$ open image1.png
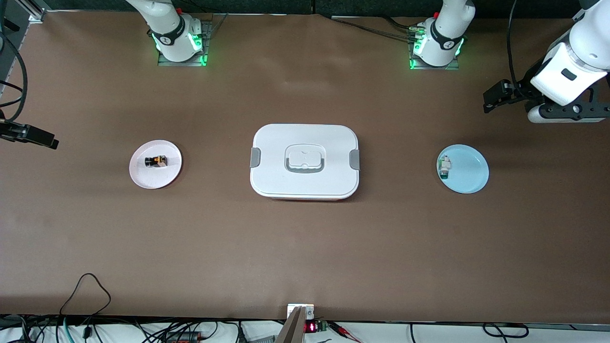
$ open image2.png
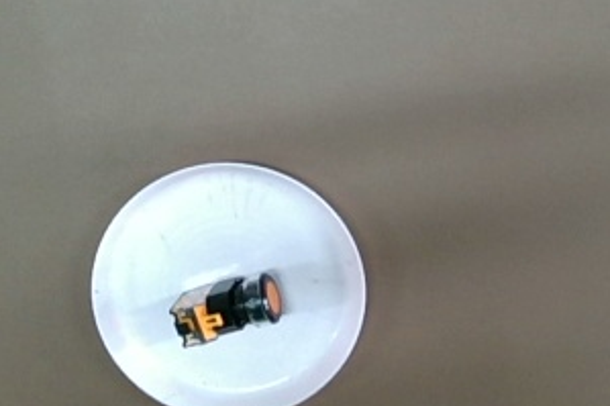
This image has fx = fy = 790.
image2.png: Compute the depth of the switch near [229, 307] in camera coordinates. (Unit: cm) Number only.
51.8
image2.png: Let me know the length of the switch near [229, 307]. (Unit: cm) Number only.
7.3
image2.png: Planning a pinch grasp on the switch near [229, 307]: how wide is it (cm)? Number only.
3.4
